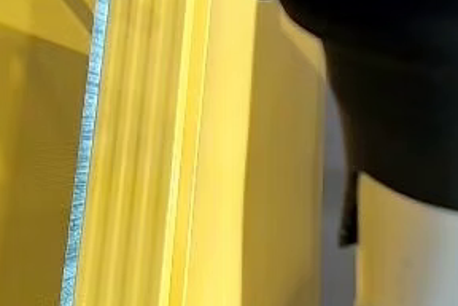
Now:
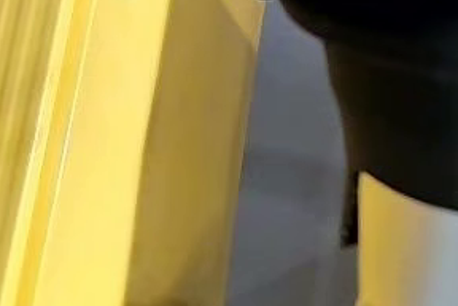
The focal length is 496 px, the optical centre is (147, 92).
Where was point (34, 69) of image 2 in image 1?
[161, 140]
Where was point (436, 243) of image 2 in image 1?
on the gripper
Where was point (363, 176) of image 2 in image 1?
on the gripper
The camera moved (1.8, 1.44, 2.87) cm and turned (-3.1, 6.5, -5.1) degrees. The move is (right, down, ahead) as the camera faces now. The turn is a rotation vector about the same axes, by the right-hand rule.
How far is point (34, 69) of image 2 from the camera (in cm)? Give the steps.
Same point in image 1: (161, 140)
Lens distortion: small
Without the rotation = (161, 140) rotated by (3.1, -6.5, 5.1) degrees = (102, 112)
Disparity in x = 102 - 34 = 68 px
Pixels from centre = 102 - 147 = -45 px
Depth = (focal length * move right - pixels from centre * move ahead) / disparity = (496 * 1.8 - (-45) * 2.87) / 68 = (892.8 - (-129.15)) / 68 = 1021.95 / 68 = 15.0 cm
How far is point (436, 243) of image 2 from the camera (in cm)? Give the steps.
Same point in image 1: it moves with the camera, so can't triangulate
Estimated depth ≈ 6.3 cm
